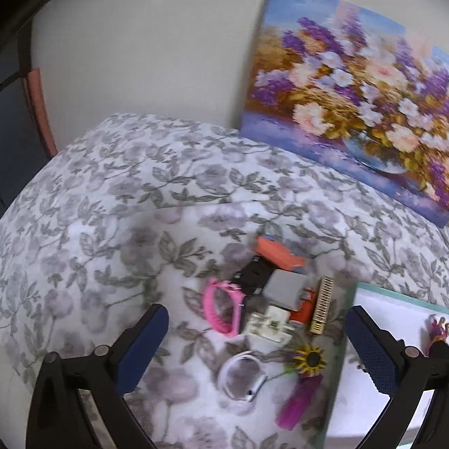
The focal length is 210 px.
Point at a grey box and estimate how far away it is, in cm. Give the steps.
Location: (284, 286)
Edges: (267, 281), (302, 294)
Apparent size = sqrt((302 - 267)^2 + (294 - 281)^2) = 37 px
Real size: about 4.5 cm
Depth = focal length * real size / apparent size = 210 * 4.5 / 37 = 25.5 cm
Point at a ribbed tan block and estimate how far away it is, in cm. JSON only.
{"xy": [323, 305], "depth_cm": 25.0}
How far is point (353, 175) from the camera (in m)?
0.435
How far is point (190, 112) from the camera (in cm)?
48.4
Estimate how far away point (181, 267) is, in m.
0.272
